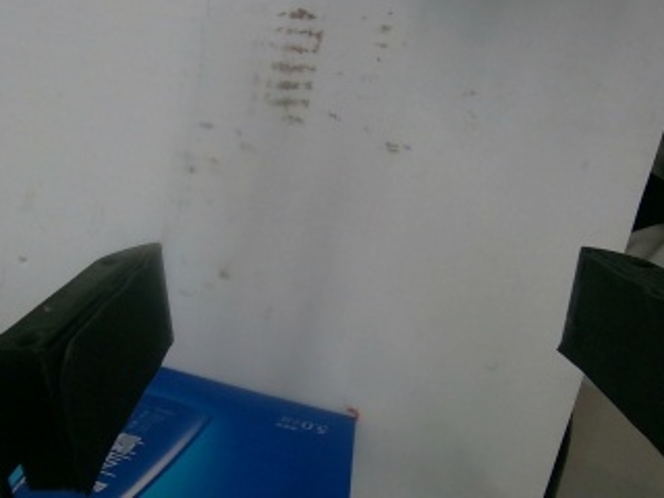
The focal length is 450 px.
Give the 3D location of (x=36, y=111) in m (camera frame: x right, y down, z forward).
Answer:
(-0.210, -0.098, 0.313)

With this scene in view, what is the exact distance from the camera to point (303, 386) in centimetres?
32.5

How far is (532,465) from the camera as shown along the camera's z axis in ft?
1.050

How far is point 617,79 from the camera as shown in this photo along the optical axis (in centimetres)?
28.2

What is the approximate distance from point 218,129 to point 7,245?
0.607ft

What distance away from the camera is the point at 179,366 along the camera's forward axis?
1.084 ft

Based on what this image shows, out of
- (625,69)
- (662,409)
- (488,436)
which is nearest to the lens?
(662,409)

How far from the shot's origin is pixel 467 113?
29.1 centimetres

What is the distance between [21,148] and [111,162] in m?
0.069

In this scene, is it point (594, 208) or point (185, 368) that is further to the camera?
point (185, 368)

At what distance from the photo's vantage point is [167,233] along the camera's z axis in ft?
1.040

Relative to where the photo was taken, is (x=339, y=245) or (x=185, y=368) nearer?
(x=339, y=245)

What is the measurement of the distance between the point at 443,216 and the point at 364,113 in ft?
0.282

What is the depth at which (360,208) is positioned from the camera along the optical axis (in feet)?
0.999

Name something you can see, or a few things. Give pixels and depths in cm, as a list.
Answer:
- blue box (235, 445): 26.5 cm

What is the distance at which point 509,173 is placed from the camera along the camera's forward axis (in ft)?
0.966

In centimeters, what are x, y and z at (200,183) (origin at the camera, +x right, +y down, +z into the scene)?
(-9.2, -4.5, 31.1)

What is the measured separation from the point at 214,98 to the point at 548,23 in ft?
0.716
